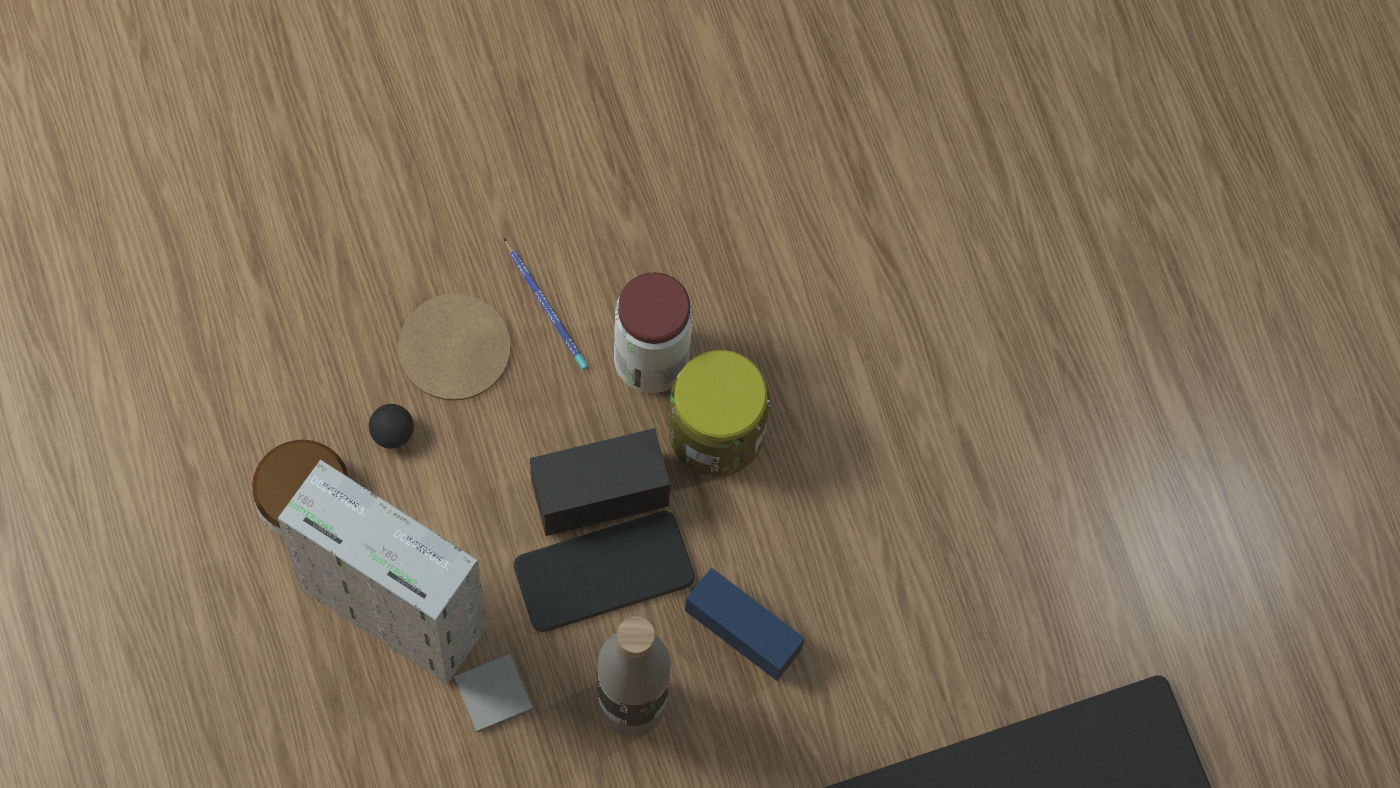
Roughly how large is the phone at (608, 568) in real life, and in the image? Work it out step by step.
True size ≈ 14.8 cm
Edge pixels: (523, 596), (684, 545)
Size in pixels = √((684 - 523)² + (596 - 545)²) = 169 px
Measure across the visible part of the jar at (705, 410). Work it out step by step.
True size ≈ 8.4 cm
Edge pixels: (670, 404), (766, 421)
Size in pixels = √((766 - 670)² + (421 - 404)²) = 97 px
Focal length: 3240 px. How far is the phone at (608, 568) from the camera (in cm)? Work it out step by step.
Depth = focal length × true size / size in pixels = 3240 × 14.8 / 169 = 283.7 cm
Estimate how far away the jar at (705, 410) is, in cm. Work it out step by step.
Depth = focal length × true size / size in pixels = 3240 × 8.4 / 97 = 280.6 cm
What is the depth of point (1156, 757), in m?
2.79
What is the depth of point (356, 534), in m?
2.62
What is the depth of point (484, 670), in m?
2.80
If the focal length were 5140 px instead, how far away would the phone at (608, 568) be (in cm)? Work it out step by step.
Depth = focal length × true size / size in pixels = 5140 × 14.8 / 169 = 450.1 cm
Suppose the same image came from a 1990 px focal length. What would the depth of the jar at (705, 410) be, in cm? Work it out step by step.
Depth = focal length × true size / size in pixels = 1990 × 8.4 / 97 = 172.3 cm
